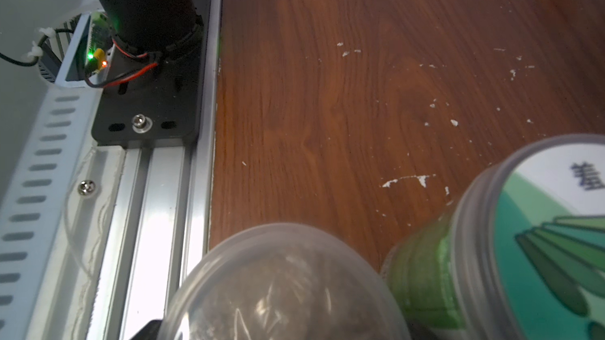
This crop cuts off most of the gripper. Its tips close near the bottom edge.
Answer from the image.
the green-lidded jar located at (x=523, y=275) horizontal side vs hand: right
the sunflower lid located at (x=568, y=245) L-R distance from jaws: 80 mm to the right
